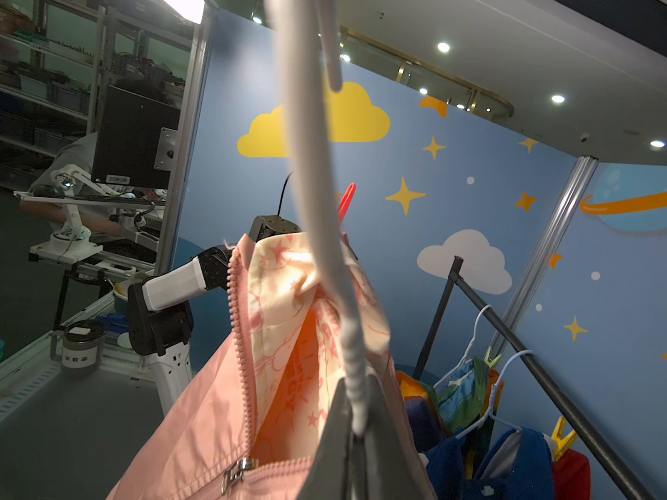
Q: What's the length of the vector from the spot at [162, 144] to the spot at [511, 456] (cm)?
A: 106.0 centimeters
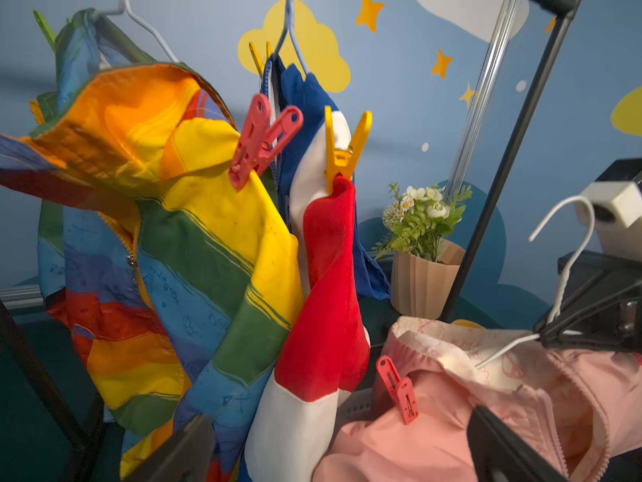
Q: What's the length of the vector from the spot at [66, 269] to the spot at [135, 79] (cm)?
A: 25.2 centimeters
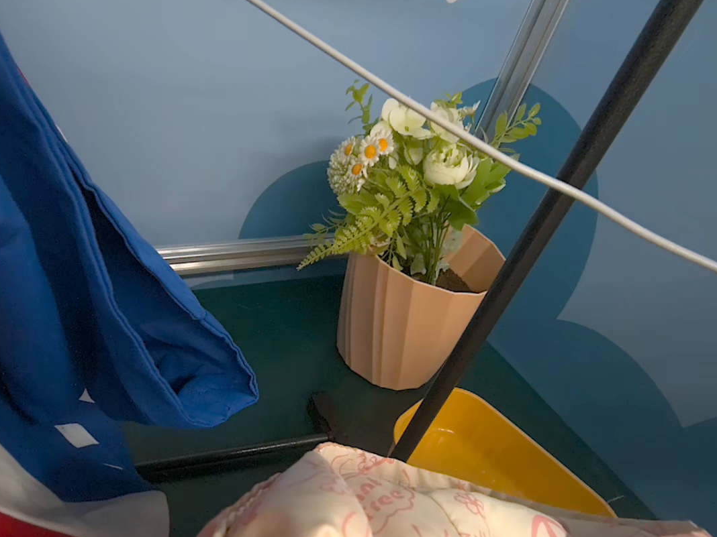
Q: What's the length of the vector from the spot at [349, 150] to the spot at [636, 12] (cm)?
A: 41.7 centimeters
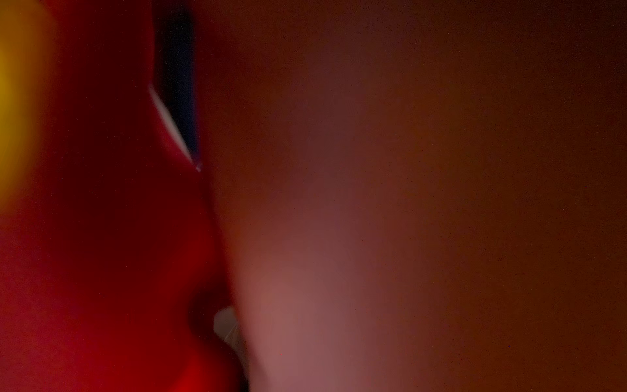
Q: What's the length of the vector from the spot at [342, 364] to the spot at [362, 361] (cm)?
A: 1.2 centimeters
